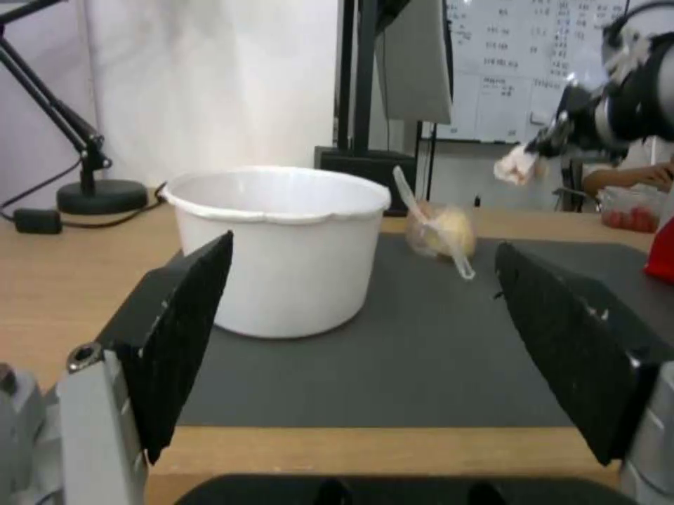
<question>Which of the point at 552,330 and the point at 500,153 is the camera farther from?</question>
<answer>The point at 500,153, I'd say.</answer>
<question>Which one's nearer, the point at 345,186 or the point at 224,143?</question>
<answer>The point at 345,186, I think.</answer>
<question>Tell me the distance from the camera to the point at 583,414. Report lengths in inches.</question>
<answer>Somewhere near 3.4 inches.</answer>
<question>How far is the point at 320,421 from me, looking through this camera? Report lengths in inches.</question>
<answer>It's about 9.5 inches away.</answer>
